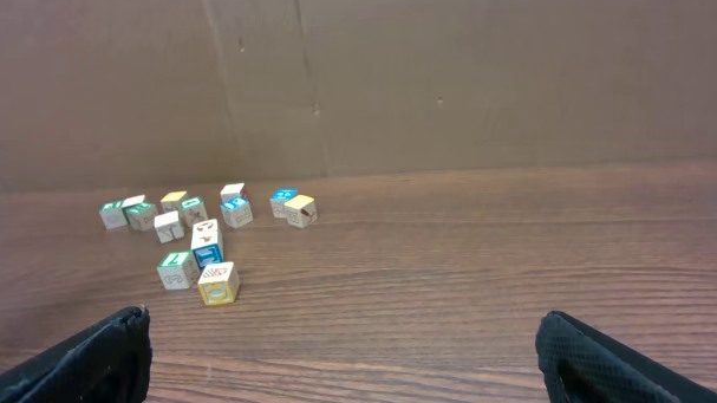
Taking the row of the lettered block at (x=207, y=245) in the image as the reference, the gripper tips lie below it.
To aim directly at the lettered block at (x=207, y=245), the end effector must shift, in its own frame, down.
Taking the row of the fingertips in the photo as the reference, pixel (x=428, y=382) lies below it.
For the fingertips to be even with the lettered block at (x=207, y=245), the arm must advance 30.1 centimetres.
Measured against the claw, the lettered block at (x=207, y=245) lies left.
